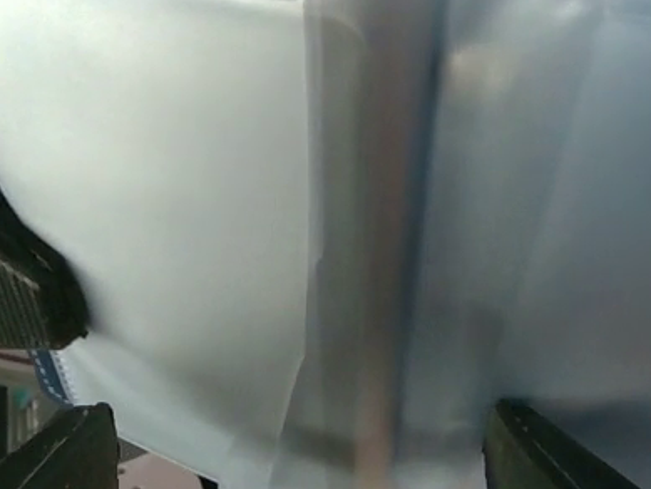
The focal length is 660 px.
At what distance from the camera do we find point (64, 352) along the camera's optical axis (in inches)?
4.45

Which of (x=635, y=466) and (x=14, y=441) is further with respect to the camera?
(x=14, y=441)

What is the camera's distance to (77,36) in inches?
2.69

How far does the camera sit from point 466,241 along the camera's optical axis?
81 millimetres

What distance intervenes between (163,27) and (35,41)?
0.02 m

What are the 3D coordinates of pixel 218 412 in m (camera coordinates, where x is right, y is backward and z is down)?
(-0.017, -0.103, 0.026)

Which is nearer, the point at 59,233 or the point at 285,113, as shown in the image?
the point at 285,113

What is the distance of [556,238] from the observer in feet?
0.25

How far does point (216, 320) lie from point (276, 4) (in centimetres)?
4.6

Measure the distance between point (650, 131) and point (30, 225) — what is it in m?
0.08

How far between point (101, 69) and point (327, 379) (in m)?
0.05

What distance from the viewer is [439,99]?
0.230ft

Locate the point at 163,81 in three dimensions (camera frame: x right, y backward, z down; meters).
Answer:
(-0.017, -0.069, -0.017)

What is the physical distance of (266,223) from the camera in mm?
78

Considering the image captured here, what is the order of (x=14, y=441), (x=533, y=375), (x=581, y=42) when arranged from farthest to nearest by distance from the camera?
(x=14, y=441)
(x=533, y=375)
(x=581, y=42)

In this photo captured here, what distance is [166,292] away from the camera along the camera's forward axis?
3.57 inches

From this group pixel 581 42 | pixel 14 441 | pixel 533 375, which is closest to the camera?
pixel 581 42

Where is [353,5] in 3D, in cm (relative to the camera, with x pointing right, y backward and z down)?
(0.3, -6.0, -2.2)

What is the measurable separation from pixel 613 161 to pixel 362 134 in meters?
0.03

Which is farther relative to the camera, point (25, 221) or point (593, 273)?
point (25, 221)

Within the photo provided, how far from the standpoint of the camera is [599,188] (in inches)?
2.79

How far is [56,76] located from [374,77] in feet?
0.12

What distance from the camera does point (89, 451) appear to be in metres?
0.09
